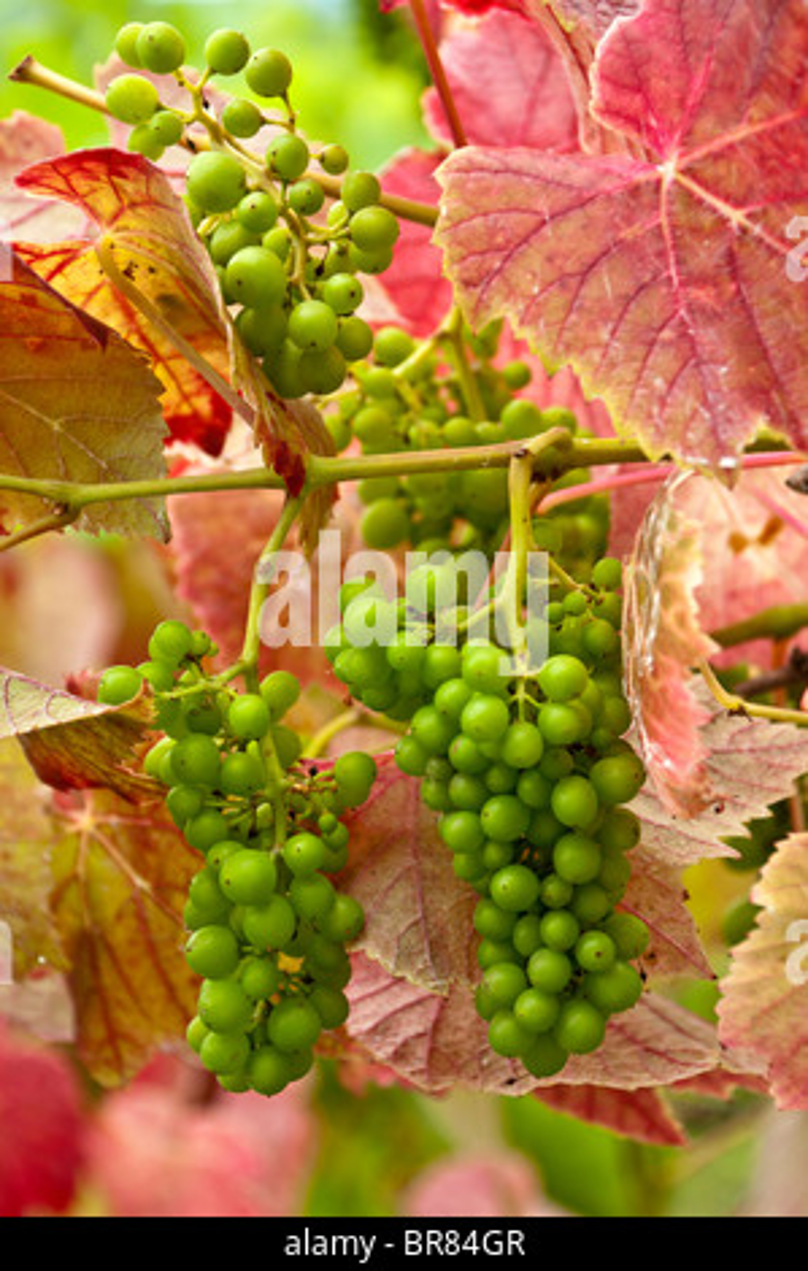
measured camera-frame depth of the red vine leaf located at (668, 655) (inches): 21
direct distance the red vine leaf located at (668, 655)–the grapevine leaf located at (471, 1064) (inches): 6
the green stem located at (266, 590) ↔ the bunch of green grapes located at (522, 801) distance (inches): 3
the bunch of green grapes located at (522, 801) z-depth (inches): 22
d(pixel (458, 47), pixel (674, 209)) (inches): 9
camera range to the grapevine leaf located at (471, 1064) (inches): 25
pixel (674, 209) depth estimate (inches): 22
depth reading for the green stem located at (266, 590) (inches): 23
